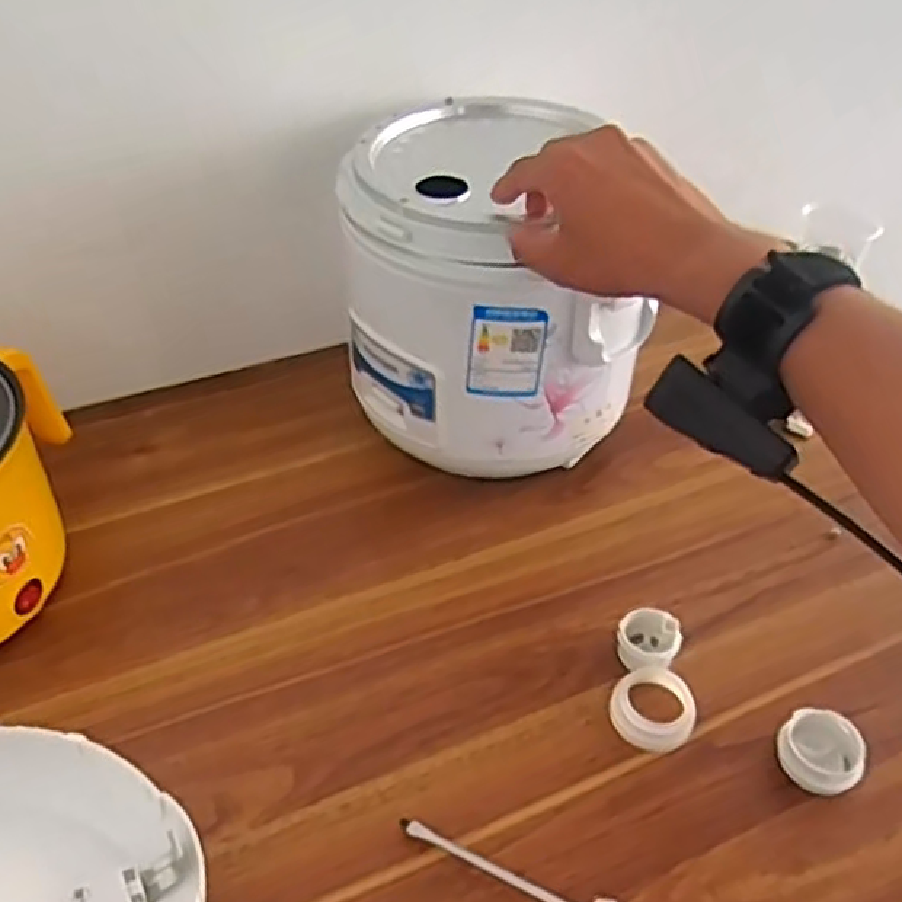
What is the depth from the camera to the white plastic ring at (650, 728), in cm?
48.3
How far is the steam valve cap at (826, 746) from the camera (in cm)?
46.3
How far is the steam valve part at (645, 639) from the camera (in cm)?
50.7
